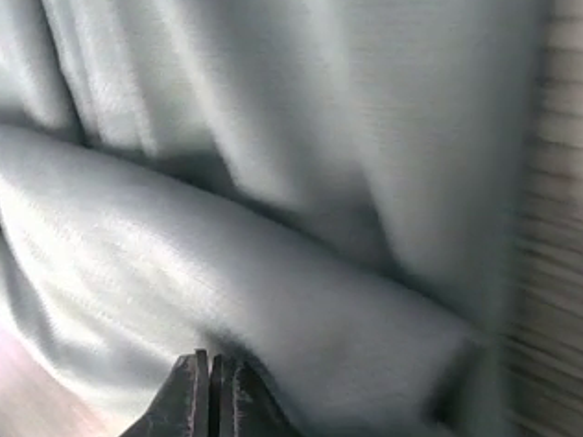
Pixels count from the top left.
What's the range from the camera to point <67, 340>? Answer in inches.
Around 8.2 in.
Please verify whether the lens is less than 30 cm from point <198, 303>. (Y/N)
Y
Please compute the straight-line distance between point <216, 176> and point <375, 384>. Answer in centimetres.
I get 5.7 cm.
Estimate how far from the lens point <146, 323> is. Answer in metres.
Approximately 0.165 m.
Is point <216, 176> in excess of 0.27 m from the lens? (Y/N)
N
